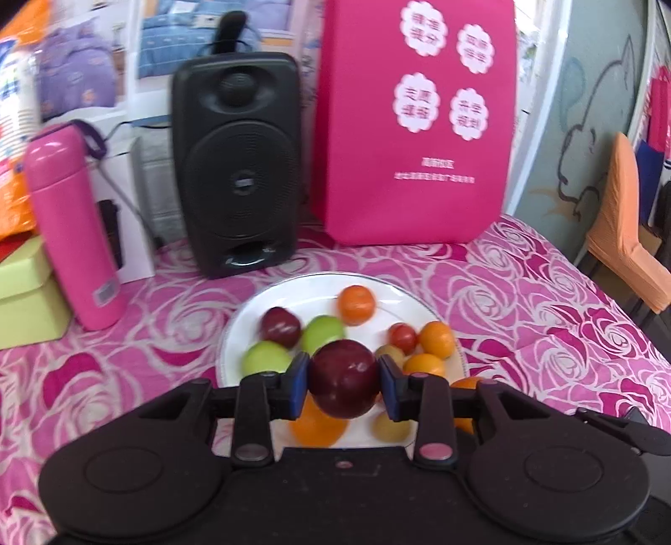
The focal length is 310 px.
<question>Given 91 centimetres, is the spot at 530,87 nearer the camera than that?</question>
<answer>yes</answer>
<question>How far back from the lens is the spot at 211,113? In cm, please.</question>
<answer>It's roughly 21.4 centimetres from the lens.</answer>
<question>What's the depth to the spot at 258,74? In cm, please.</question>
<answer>21.4 centimetres.</answer>
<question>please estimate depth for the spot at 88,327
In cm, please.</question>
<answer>Around 22.7 centimetres.</answer>
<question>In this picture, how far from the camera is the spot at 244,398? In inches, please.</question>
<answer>Close to 3.3 inches.</answer>
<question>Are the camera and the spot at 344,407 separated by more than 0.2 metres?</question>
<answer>no</answer>
